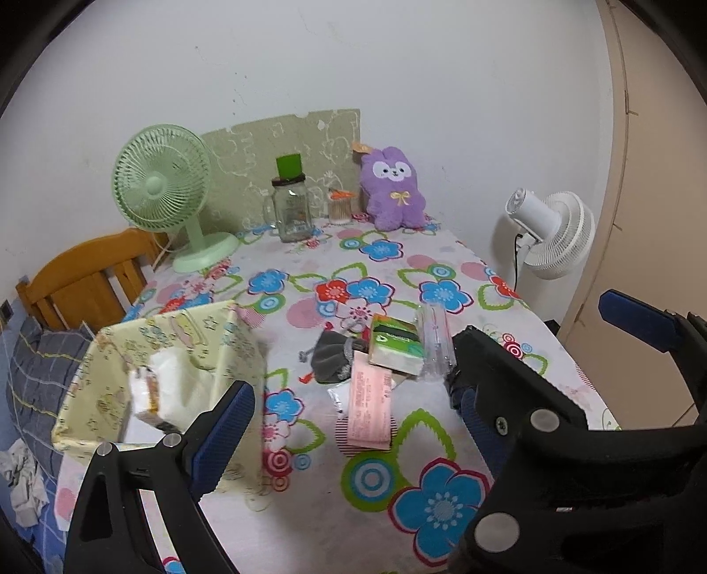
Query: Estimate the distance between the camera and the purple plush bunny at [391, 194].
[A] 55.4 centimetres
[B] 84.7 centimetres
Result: [A]
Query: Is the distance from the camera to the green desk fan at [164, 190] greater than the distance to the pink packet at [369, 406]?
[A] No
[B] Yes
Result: [B]
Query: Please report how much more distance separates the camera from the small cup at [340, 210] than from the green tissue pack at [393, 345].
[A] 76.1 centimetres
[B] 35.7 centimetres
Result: [B]
